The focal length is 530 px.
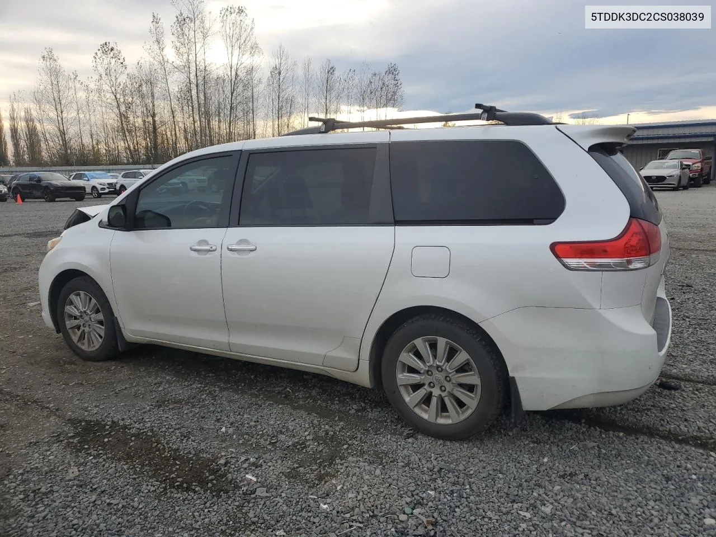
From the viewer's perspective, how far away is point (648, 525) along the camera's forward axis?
2.34 m

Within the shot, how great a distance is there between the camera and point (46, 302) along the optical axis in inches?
183

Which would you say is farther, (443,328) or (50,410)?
(50,410)

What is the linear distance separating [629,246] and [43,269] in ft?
15.0

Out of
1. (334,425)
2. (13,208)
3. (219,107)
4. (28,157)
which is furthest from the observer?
(28,157)

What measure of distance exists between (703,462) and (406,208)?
2.12m

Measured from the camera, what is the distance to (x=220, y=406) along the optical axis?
3.65 meters

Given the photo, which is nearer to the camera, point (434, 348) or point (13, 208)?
point (434, 348)

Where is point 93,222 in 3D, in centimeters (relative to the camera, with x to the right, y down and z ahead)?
(-225, -39, 446)

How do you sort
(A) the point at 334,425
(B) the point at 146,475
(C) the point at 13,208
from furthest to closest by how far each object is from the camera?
(C) the point at 13,208 > (A) the point at 334,425 > (B) the point at 146,475

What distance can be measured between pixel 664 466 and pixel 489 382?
3.30 feet

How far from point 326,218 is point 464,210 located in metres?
0.89

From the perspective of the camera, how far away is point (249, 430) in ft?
10.8

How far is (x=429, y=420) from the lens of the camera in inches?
122

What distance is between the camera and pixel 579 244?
2643 mm

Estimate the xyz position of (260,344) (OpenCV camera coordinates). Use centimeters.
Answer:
(-68, 53, 364)

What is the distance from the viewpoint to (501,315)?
2795 millimetres

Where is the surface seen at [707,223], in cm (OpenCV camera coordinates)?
(893, -115, 1342)

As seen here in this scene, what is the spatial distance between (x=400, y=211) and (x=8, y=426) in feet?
9.49

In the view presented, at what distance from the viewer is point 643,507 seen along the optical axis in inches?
97.2

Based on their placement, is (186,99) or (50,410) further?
(186,99)

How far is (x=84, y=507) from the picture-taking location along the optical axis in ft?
8.46

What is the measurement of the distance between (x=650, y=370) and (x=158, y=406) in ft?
10.2
